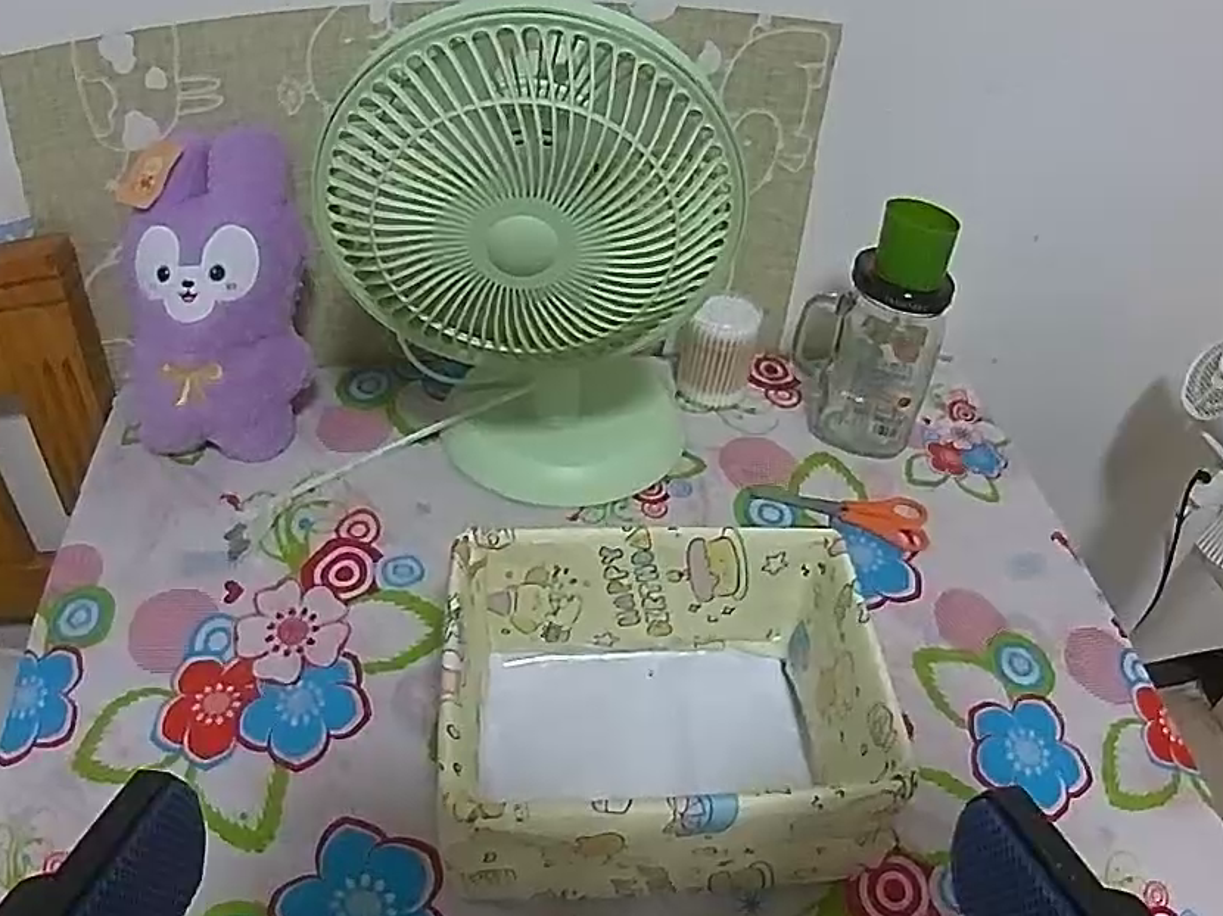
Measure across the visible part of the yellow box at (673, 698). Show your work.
True size ~ 17.6 cm
Edges: (670, 527), (677, 892)
Size in the image = sqrt((677 - 670)**2 + (892 - 527)**2) = 365 px
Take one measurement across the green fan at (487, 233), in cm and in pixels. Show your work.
True size ~ 20.9 cm
Edges: (313, 185), (703, 293)
Size in the image = sqrt((703 - 313)**2 + (293 - 185)**2) = 405 px
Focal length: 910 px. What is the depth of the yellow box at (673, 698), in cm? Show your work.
Depth = focal length * true size / size in the image = 910 * 17.6 / 365 = 43.9 cm
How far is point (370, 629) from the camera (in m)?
0.515
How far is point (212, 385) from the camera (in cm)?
56.8
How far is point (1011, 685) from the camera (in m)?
0.500
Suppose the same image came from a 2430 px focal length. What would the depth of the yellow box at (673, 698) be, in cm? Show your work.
Depth = focal length * true size / size in the image = 2430 * 17.6 / 365 = 117.2 cm
